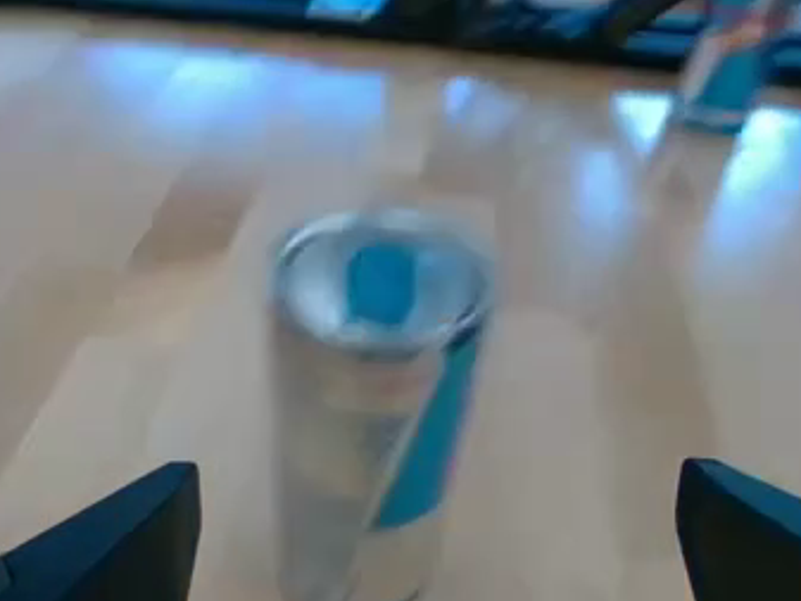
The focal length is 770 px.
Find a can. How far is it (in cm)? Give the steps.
Position in the image: (381, 271)
Edges: (276, 425), (462, 425)
Span in pixels = 462 - 276 = 186 px
Actual span: about 4.7 cm
Distance from the camera = focal length * actual span / span in pixels = 770 * 4.7 / 186 = 19.5 cm
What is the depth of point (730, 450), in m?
0.319
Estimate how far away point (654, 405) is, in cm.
33.5
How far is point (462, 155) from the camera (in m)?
0.484
